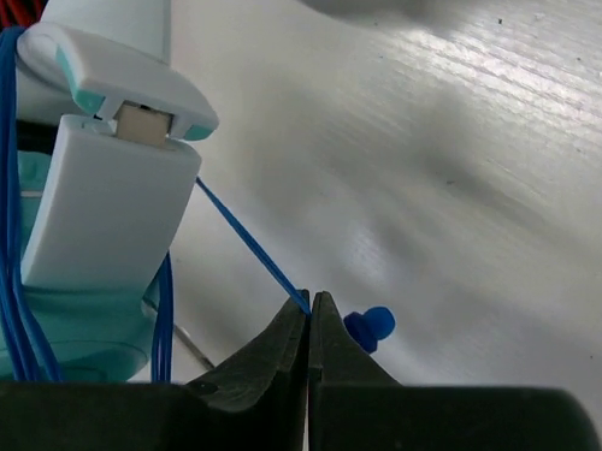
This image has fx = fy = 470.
Q1. Camera distance of the surface at x=276, y=199 (centimetres)?
A1. about 27.6 centimeters

Q2. Give me the range from the camera to the surface at x=446, y=325. I need it in centimetres.
A2. about 21.7 centimeters

Q3. What is the depth value of the surface at x=496, y=330 (centimetres)?
A3. about 20.2 centimeters

Q4. Which is closer: the surface at x=88, y=111, the surface at x=367, y=93?
A4. the surface at x=88, y=111

